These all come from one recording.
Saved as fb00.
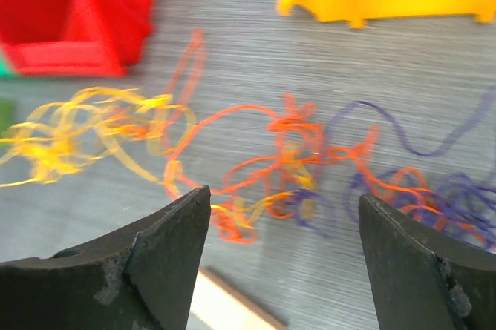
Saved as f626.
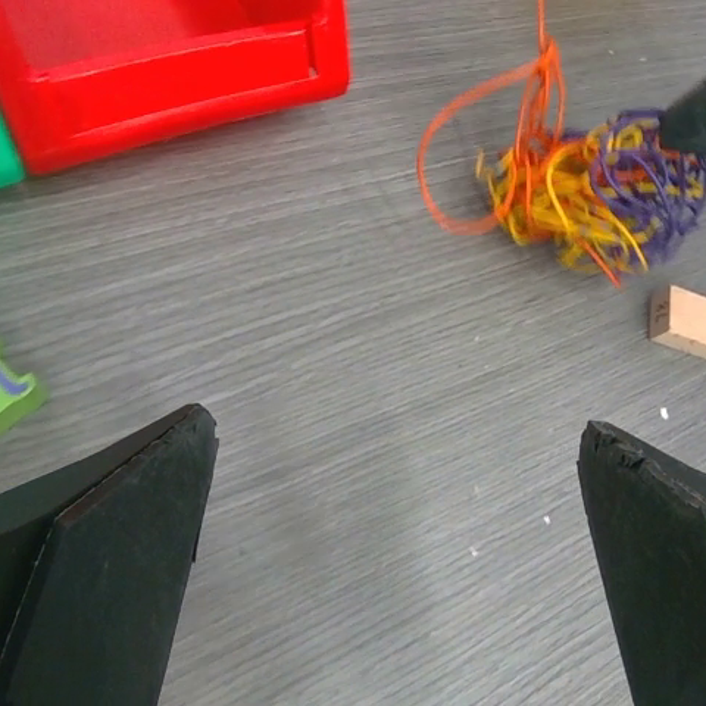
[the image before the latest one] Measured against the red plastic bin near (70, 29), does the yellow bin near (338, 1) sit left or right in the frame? right
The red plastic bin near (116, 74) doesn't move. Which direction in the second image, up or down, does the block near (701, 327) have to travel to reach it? up
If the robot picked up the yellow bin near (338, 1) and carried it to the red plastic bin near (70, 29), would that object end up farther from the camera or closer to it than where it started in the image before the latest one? farther
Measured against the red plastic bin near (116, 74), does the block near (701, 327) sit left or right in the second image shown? right
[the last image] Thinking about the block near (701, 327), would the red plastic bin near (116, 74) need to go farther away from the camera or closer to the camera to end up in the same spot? farther
